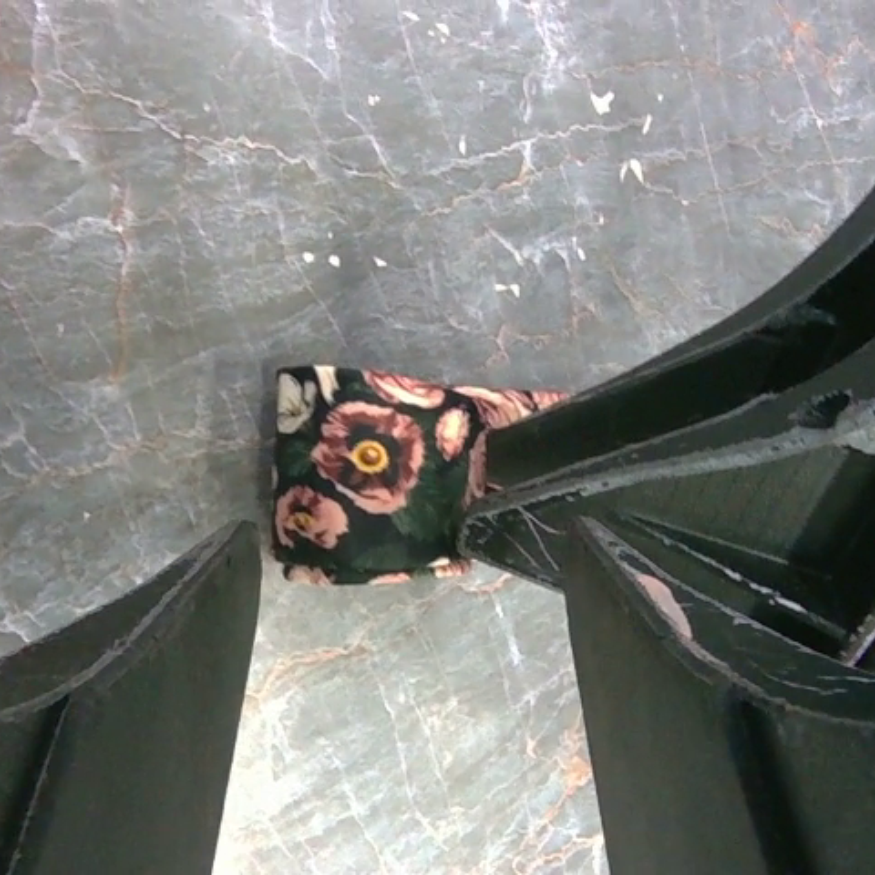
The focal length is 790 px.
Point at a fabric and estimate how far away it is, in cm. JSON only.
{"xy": [381, 432], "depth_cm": 15.8}
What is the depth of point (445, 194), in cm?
21.9
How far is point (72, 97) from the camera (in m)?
0.16
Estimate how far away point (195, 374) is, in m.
0.18
